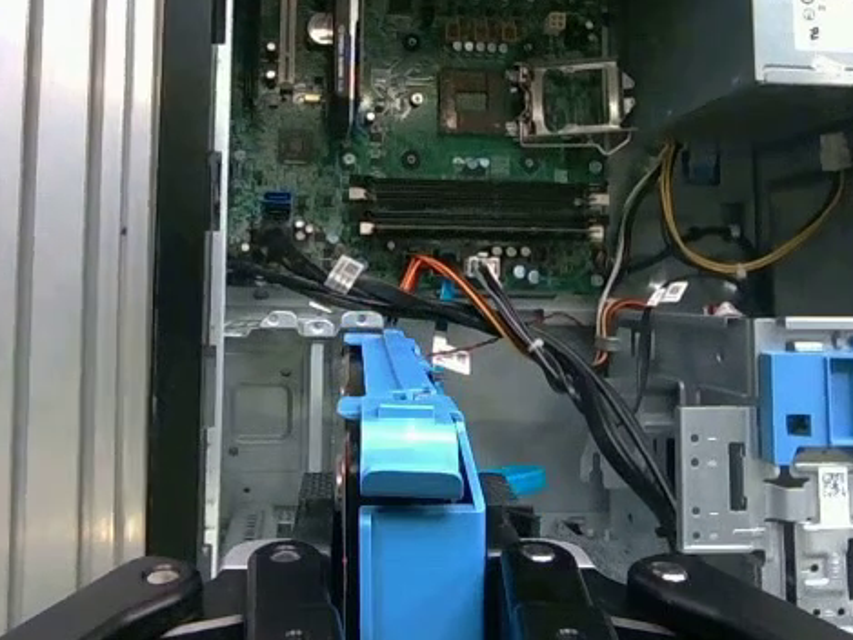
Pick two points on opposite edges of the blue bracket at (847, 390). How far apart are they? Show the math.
True size: about 4.1 cm
Opposite edges: (847, 350), (849, 450)
Size in the image = sqrt((849 - 847)^2 + (450 - 350)^2) = 100 px
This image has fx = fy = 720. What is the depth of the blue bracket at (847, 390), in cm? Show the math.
Distance = focal length * true size / size in the image = 720 * 4.1 / 100 = 29.5 cm
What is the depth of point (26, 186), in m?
0.45
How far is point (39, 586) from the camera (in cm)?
42.4
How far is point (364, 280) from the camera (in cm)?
37.1
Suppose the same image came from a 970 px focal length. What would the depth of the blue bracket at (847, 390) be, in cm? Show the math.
Distance = focal length * true size / size in the image = 970 * 4.1 / 100 = 39.8 cm
